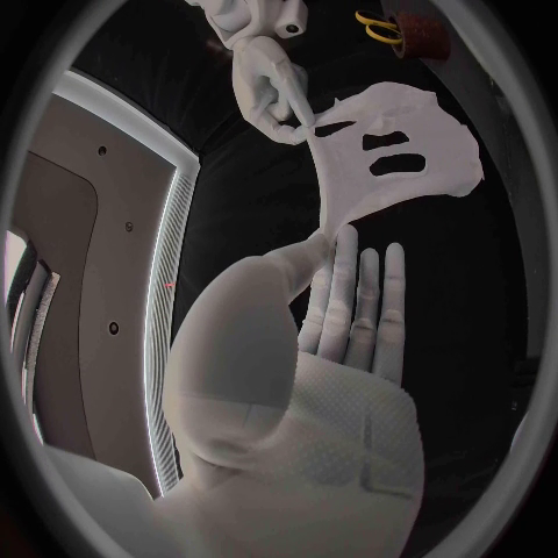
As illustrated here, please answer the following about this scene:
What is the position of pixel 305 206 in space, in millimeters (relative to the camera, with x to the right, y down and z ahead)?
(100, -243, 621)

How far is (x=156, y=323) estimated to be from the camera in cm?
103.6

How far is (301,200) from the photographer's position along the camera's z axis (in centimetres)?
63.2

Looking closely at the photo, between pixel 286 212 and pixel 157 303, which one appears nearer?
pixel 286 212

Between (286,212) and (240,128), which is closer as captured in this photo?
(286,212)

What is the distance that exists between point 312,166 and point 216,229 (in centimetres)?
64.1

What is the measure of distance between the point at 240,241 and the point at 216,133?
0.939 meters

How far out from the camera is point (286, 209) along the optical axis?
668 mm

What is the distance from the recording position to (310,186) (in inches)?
24.26

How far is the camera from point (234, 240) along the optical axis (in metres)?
0.826

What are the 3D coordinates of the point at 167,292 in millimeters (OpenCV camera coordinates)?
(-945, 84, 1124)

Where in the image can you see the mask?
(395, 152)

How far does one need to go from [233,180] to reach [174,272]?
79.3cm

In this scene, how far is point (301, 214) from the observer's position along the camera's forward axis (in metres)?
0.625

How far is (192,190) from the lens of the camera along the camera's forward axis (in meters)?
1.231

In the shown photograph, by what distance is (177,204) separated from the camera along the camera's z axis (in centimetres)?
113.4

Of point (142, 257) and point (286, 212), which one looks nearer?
point (286, 212)

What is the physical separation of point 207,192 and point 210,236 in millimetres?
365
